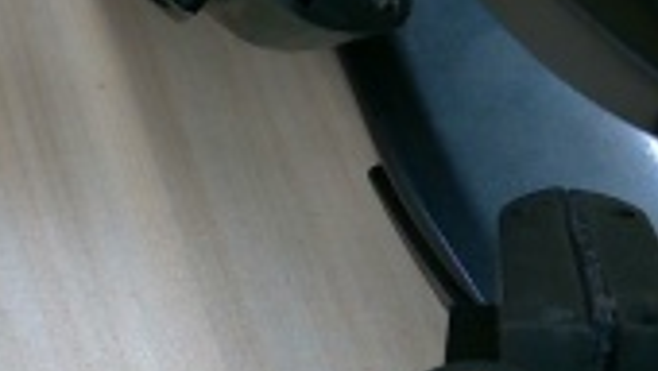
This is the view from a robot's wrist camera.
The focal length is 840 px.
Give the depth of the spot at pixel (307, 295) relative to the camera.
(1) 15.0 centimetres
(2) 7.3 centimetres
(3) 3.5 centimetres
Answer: 1
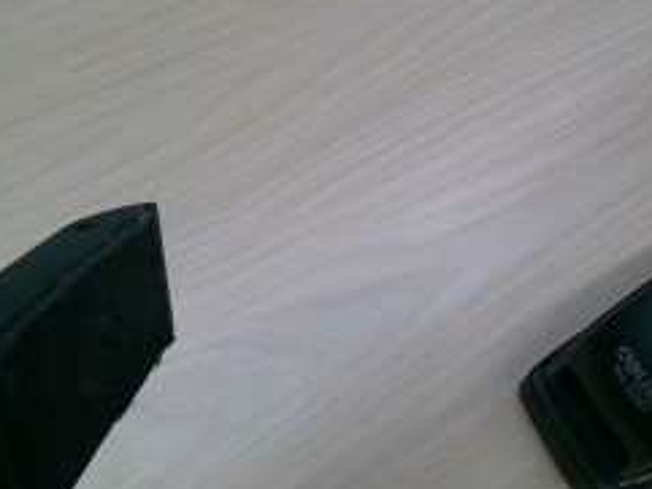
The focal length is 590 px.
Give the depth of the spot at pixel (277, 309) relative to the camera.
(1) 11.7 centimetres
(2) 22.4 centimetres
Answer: 2
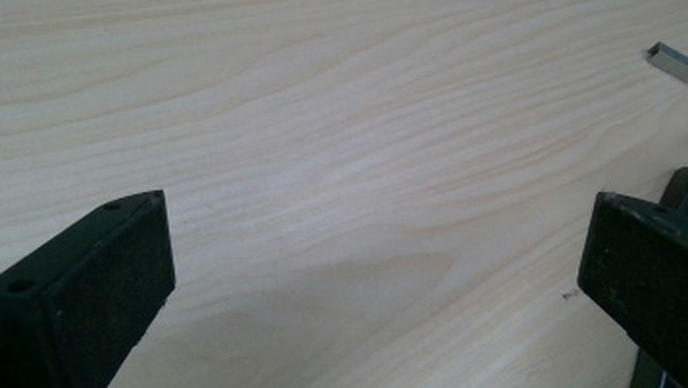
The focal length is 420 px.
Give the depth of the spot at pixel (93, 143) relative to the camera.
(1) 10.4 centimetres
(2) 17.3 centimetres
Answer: 2
